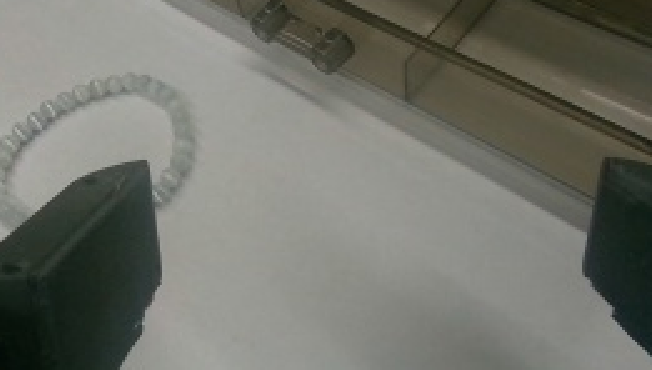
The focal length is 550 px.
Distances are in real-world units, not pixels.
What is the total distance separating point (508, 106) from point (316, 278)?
2.62 inches

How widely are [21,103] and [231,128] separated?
0.078 meters

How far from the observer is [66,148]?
0.578 feet

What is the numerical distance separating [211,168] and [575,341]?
0.110m

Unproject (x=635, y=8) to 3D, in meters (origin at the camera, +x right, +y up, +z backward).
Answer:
(0.103, 0.058, -0.178)

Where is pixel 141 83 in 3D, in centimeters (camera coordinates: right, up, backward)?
(-6.2, 3.4, -18.3)

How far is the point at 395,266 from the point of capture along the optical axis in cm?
14.3

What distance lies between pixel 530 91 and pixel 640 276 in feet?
0.195

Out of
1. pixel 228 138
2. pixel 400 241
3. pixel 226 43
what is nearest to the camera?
pixel 400 241

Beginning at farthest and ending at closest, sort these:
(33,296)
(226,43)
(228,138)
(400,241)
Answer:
(226,43)
(228,138)
(400,241)
(33,296)

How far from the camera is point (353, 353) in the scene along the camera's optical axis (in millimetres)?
132

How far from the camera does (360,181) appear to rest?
158mm

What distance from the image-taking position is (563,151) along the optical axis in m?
0.137

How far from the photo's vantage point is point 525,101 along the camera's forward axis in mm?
132

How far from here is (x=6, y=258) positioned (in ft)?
0.218

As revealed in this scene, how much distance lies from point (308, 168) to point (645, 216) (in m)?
0.098

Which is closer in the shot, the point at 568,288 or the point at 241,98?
the point at 568,288

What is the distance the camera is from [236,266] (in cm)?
14.8

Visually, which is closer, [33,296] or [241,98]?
[33,296]

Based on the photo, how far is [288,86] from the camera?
7.09 inches

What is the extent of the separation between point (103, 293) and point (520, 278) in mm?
101

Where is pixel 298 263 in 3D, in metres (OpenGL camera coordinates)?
(-0.007, -0.021, -0.146)

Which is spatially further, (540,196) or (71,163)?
(71,163)
